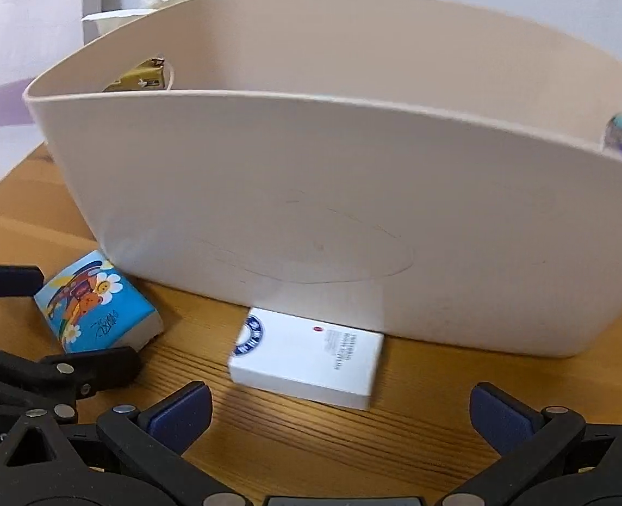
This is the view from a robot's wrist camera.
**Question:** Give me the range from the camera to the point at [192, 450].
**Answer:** I'd say 0.148 m.

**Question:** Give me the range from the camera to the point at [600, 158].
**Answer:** I'd say 0.082 m.

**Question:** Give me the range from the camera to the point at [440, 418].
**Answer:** I'd say 0.154 m.

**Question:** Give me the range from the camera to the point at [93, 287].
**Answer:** I'd say 0.187 m.

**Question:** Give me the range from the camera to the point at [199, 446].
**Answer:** I'd say 0.149 m.

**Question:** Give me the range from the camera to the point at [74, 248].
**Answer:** I'd say 0.238 m.

